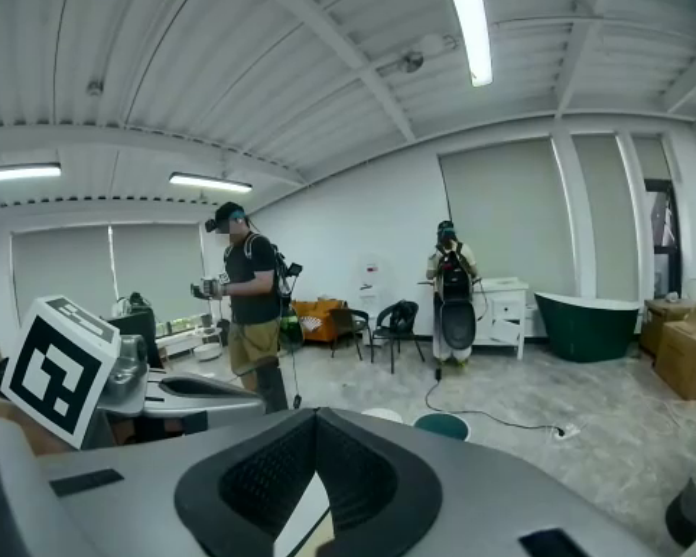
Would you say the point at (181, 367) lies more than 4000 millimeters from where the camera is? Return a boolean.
false
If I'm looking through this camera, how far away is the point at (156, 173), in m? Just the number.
2.294
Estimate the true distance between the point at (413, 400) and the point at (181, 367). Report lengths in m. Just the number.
3.212
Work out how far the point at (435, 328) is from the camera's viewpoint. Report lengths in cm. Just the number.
225.1
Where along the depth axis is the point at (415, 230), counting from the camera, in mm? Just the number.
3037
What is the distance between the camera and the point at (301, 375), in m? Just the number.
2.317
